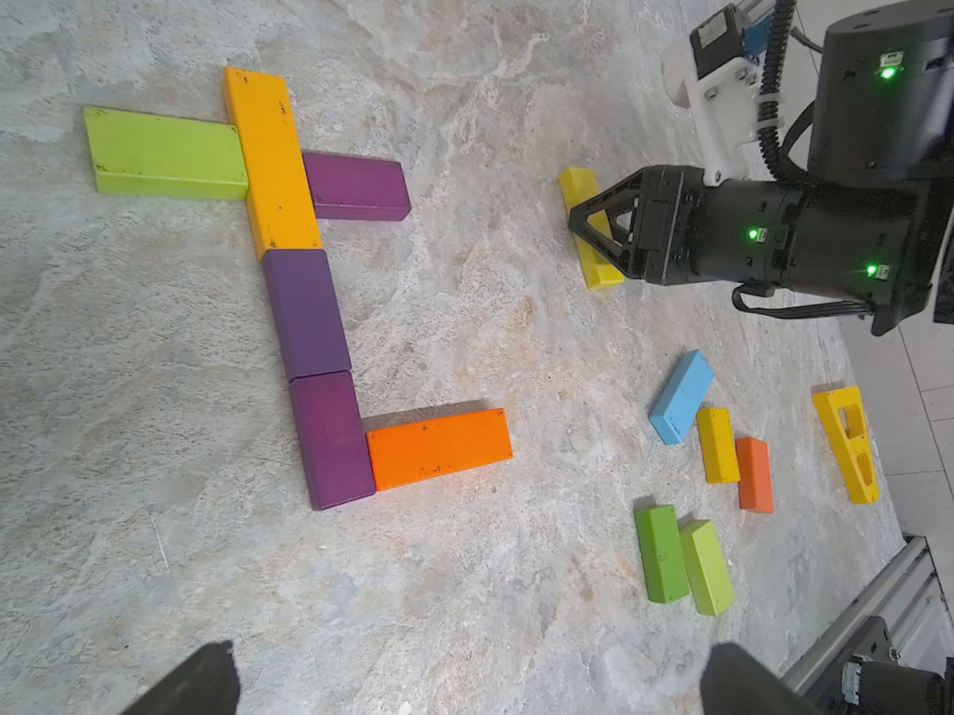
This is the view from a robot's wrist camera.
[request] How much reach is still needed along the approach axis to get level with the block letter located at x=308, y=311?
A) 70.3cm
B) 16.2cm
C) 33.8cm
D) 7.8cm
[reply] B) 16.2cm
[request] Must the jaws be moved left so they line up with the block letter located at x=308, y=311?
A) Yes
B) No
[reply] A) Yes
